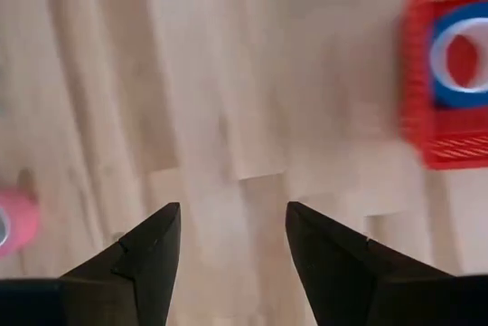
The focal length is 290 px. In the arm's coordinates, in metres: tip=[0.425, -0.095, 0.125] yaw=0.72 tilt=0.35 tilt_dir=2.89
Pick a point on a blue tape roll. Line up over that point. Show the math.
Blue tape roll: pixel (460, 52)
Going straight down, the gripper lands at: (252, 176)
Error right in the image ≈ 0.130 m
Error up in the image ≈ 0.084 m
Image right, in the arm's axes = (cos(yaw), sin(yaw)) = (cos(0.72), sin(0.72)) = (0.752, 0.659)
Image up, in the arm's axes = (-sin(yaw), cos(yaw)) = (-0.659, 0.752)
Move = error right * image right + error up * image up = 0.130 * (0.752, 0.659) + 0.084 * (-0.659, 0.752) = (0.042, 0.149) m
Target = tip + move = (0.425, -0.095) + (0.042, 0.149) = (0.467, 0.054) m
Length of the move = sqrt(0.042^2 + 0.149^2) = 0.155 m
Already lined up (within 0.02 m)? 0.155 >= 0.02, so no
